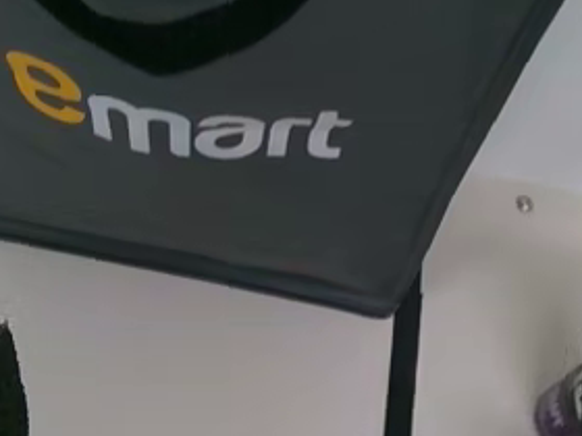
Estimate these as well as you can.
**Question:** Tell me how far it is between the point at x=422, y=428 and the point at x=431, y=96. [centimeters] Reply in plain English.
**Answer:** Between the point at x=422, y=428 and the point at x=431, y=96, the distance is 25.0 cm.

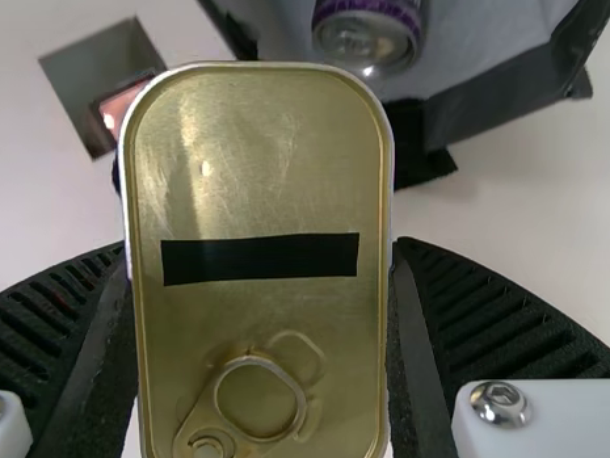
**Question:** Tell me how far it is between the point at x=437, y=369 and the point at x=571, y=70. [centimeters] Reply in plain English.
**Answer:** Between the point at x=437, y=369 and the point at x=571, y=70, the distance is 18.5 cm.

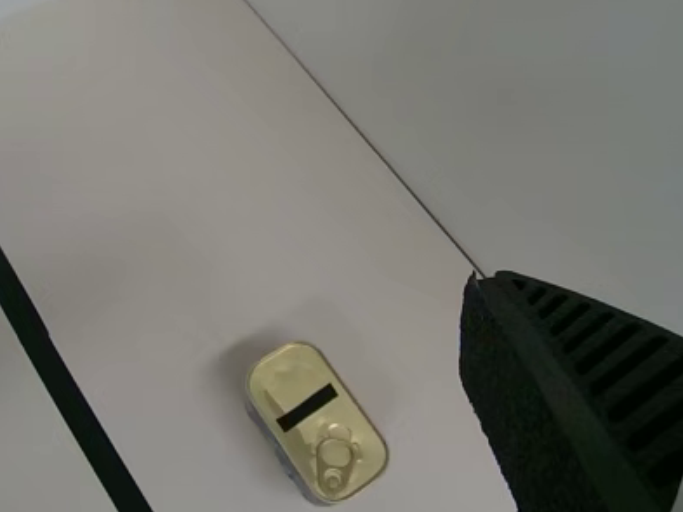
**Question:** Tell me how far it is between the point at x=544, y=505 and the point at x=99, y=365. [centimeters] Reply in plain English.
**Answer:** Between the point at x=544, y=505 and the point at x=99, y=365, the distance is 42.5 cm.

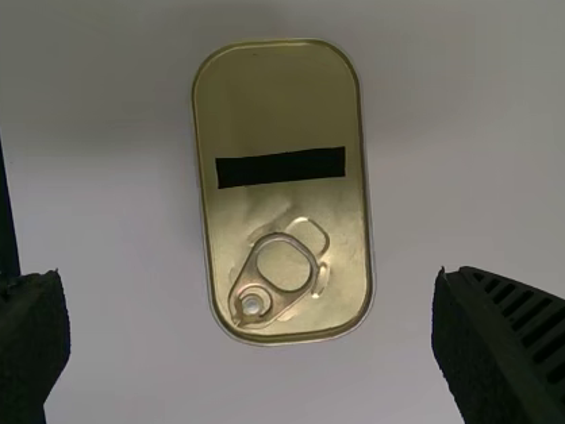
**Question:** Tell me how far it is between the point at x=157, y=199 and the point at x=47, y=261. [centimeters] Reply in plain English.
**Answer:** Between the point at x=157, y=199 and the point at x=47, y=261, the distance is 5.2 cm.

